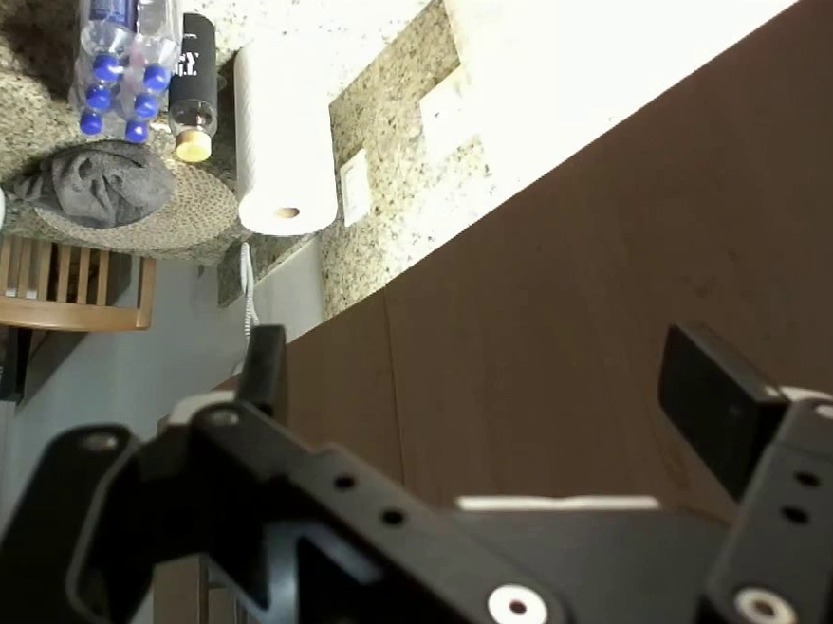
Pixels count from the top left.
The paper towel roll is approximately 0.15 m in width.
Physically, the paper towel roll is about 0.32 m in length.
The distance between the lens and the paper towel roll is 1.08 m.
